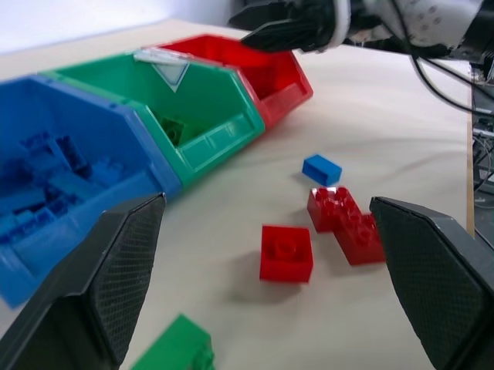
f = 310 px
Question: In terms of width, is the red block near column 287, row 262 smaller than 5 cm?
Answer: Yes

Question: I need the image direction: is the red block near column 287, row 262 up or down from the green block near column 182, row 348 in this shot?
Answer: Up

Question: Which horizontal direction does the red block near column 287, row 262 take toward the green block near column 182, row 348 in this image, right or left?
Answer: Left

